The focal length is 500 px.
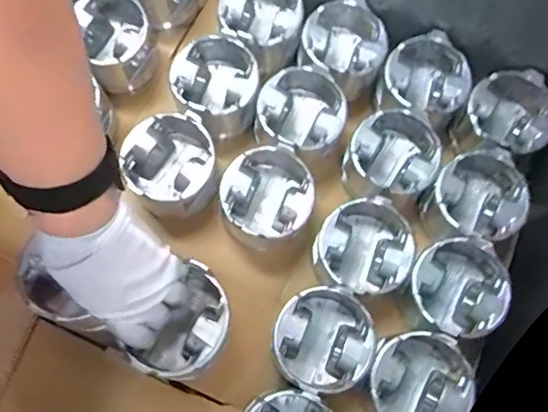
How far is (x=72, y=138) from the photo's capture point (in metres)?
0.287

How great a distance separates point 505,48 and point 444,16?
8.8cm

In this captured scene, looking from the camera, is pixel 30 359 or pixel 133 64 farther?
pixel 133 64

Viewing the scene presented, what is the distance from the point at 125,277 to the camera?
391 millimetres

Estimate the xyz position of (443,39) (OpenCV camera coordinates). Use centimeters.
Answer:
(20.2, -19.8, 59.4)

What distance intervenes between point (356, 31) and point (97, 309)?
45.8cm

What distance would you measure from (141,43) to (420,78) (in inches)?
13.78

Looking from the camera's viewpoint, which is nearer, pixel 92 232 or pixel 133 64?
pixel 92 232

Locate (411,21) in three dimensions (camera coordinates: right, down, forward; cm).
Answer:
(16.5, -22.1, 60.1)

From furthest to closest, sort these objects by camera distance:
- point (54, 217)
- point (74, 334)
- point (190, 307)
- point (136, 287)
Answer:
point (74, 334), point (190, 307), point (136, 287), point (54, 217)

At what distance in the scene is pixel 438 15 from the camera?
576 mm

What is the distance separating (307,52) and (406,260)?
0.262m

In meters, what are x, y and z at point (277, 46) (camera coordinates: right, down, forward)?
(0.004, -0.194, 0.609)

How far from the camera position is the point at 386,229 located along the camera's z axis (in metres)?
0.576

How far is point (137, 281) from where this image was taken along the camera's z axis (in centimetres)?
39.8

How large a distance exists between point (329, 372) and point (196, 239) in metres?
0.216

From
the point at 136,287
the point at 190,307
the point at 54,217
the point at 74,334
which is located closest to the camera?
the point at 54,217

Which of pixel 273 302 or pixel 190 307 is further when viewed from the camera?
pixel 273 302

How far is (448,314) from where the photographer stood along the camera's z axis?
0.552 m

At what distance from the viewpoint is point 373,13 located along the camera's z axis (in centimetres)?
60.7

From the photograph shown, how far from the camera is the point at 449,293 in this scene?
55.8cm

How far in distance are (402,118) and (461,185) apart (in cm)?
10.1

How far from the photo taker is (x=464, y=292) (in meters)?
0.548
